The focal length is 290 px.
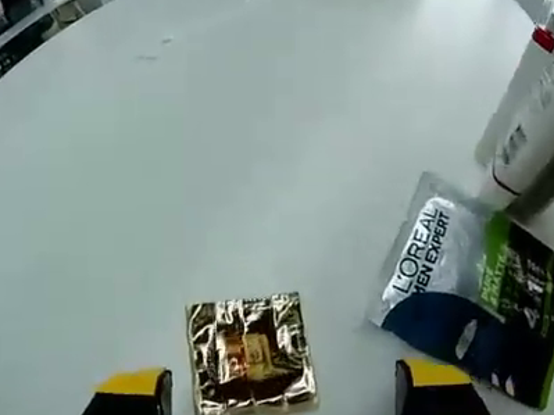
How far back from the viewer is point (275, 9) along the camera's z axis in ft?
1.27

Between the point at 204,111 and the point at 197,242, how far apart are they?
0.13 meters

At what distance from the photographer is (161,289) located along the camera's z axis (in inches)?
6.19

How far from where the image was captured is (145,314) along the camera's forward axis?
0.15m

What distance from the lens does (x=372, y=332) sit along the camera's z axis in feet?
0.45

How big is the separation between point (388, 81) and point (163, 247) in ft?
0.83

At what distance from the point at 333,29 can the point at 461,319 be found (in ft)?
1.18

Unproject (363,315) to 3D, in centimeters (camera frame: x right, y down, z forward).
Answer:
(4.6, 5.7, 14.4)

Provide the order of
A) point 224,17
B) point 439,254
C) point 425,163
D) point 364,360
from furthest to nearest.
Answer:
1. point 224,17
2. point 425,163
3. point 439,254
4. point 364,360

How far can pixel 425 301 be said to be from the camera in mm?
143

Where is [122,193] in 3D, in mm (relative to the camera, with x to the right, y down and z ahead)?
(-115, -12, 198)

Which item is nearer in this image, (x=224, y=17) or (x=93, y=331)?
(x=93, y=331)

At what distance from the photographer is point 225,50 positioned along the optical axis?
0.31 meters

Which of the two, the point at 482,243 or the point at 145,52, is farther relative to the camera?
the point at 145,52

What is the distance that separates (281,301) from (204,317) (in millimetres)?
43

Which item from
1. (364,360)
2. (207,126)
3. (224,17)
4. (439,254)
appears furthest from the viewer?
(224,17)

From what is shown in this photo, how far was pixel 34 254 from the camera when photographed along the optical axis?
17.3 cm

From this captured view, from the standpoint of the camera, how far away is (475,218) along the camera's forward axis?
0.17 meters

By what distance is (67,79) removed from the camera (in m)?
0.33

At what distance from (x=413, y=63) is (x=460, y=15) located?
0.38 metres

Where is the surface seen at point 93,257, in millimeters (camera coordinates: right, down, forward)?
(-125, 32, 170)

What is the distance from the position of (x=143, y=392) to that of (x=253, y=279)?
3.65 inches
